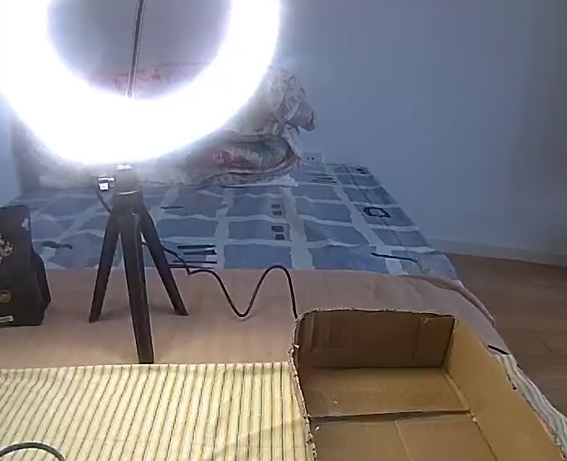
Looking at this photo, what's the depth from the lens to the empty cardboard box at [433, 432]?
About 38.5 centimetres
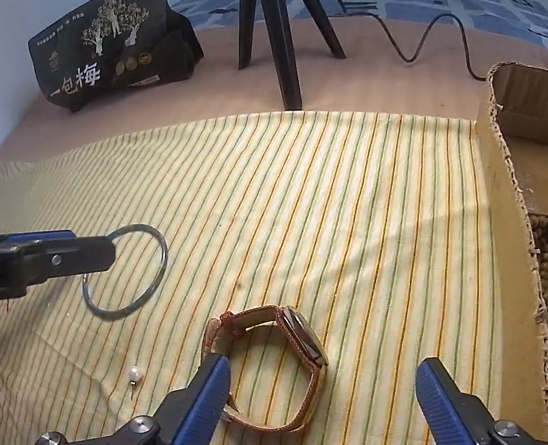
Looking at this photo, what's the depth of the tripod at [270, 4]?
About 24.2 centimetres
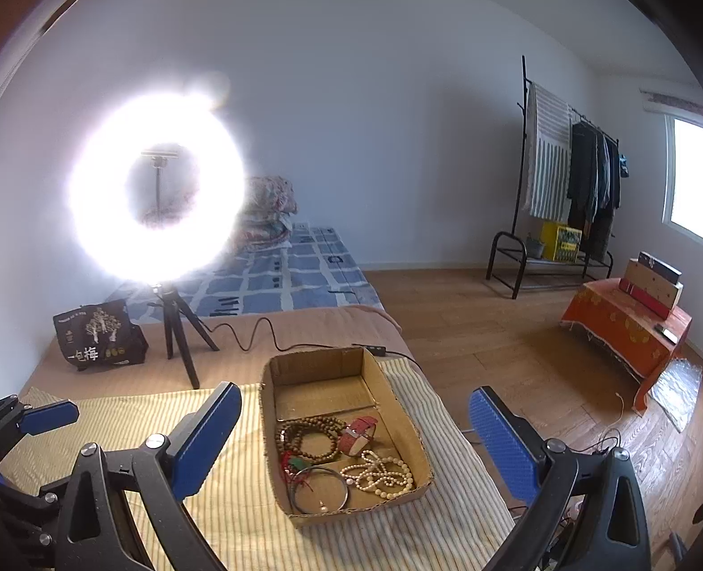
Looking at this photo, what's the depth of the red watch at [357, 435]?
About 29.2 centimetres
